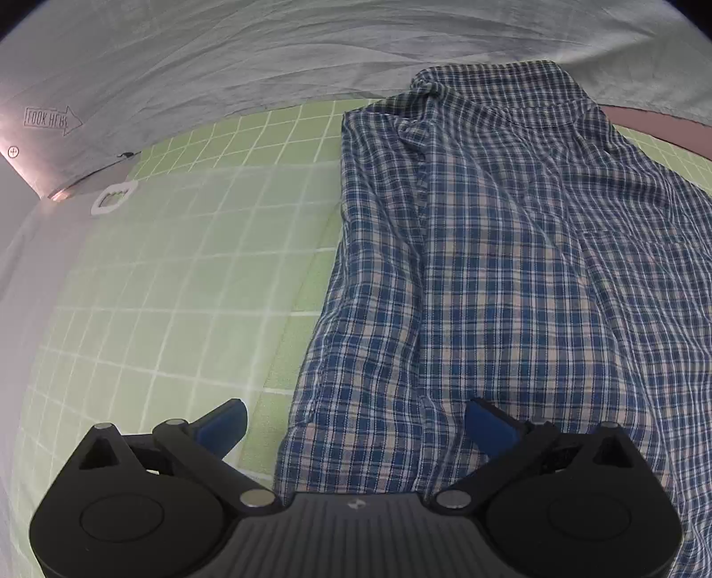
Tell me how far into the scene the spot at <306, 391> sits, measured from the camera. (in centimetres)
14.5 cm.
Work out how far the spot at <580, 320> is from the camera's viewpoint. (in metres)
0.130 m.
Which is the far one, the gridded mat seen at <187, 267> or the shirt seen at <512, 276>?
The gridded mat.
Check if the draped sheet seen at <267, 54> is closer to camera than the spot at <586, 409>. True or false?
False.
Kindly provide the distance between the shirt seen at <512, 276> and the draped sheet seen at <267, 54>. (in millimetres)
358 mm.
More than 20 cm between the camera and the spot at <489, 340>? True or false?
False.
